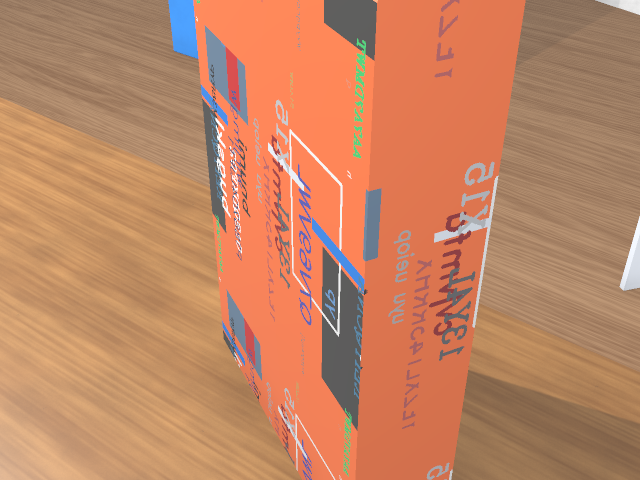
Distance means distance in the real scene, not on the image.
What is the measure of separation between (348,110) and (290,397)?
204 mm

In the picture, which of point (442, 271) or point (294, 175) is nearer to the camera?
point (442, 271)

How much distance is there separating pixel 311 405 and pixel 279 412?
0.065 m

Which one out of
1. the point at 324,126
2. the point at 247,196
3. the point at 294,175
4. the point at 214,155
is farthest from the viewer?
the point at 214,155

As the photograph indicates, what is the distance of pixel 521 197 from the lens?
6.346ft

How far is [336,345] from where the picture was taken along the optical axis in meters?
0.344

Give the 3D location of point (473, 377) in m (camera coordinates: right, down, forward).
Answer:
(0.099, 0.089, 0.517)

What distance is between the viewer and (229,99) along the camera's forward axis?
395 millimetres

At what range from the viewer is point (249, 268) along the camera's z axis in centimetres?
44.0

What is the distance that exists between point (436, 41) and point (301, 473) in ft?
0.914

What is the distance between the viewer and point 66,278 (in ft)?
1.964

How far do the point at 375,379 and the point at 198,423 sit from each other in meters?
0.188

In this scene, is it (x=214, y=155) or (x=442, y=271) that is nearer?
(x=442, y=271)

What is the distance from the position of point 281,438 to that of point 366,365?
164 mm

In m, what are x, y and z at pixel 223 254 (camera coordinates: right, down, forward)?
(-0.058, 0.009, 0.486)

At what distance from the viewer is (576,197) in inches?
76.19

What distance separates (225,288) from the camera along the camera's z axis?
1.651 ft

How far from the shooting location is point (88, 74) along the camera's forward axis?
2.500 m

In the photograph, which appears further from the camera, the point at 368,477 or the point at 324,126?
the point at 368,477

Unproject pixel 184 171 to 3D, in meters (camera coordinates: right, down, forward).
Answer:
(-0.342, -0.173, 2.027)

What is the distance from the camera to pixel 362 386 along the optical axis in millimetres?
332

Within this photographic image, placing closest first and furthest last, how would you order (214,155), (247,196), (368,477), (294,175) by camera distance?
(294,175), (368,477), (247,196), (214,155)

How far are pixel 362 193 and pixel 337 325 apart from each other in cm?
7.7
